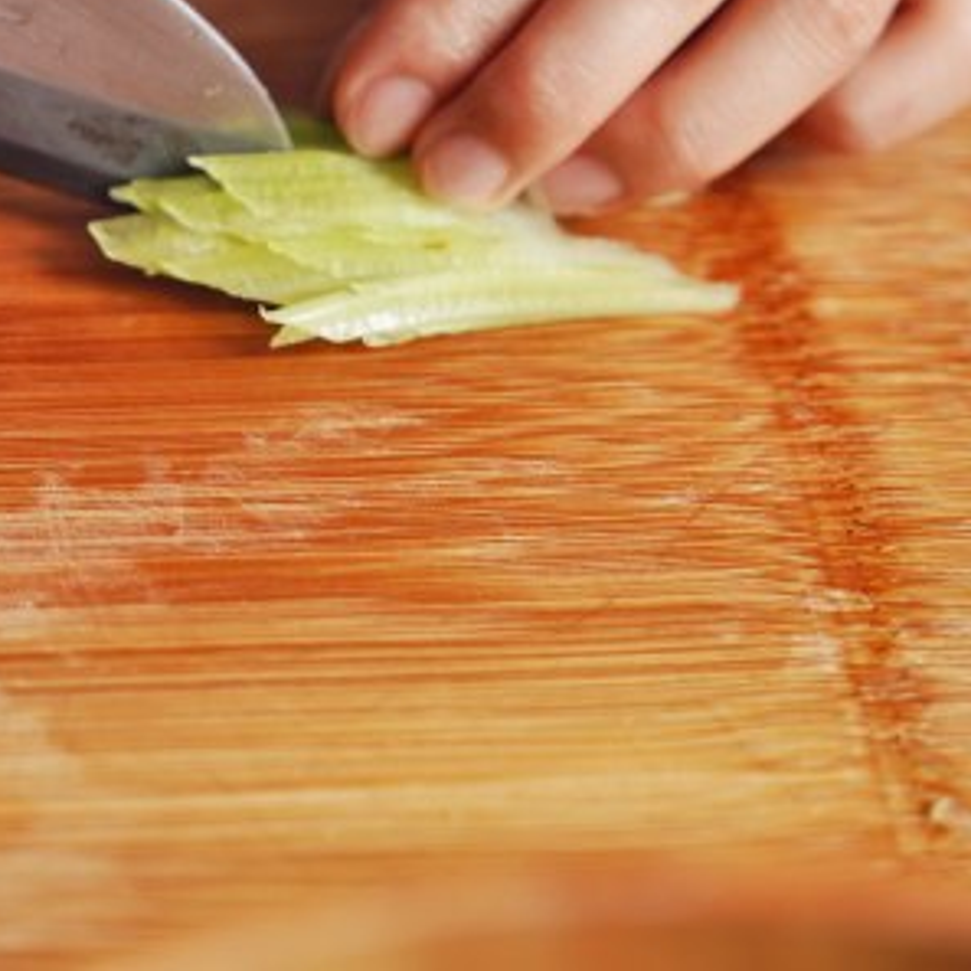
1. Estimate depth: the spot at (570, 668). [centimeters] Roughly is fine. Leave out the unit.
50
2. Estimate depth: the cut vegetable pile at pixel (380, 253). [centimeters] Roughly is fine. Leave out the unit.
54
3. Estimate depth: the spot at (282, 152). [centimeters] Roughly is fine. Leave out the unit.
54
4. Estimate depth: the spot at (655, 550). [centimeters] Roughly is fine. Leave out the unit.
51
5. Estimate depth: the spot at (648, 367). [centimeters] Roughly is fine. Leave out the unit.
53
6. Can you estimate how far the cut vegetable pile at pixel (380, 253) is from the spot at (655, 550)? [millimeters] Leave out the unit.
58
